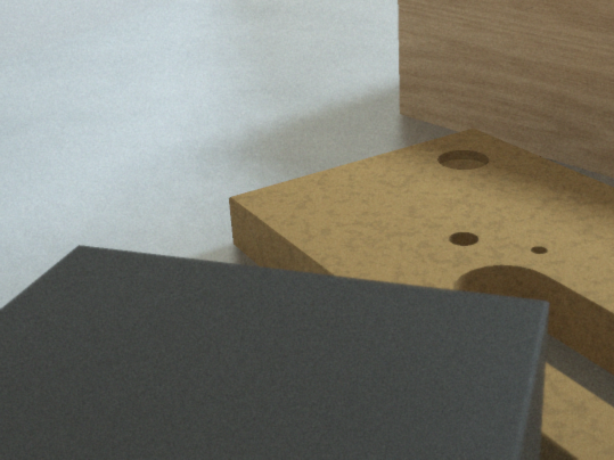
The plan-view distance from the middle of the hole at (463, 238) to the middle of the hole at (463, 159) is 62 mm.
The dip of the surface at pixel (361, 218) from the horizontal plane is 0°.
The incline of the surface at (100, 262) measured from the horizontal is 0°.
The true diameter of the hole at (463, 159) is 19 mm.
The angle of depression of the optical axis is 27°.
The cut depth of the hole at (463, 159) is 4 mm.
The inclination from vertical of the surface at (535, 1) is 0°.
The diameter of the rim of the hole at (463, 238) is 9 mm.
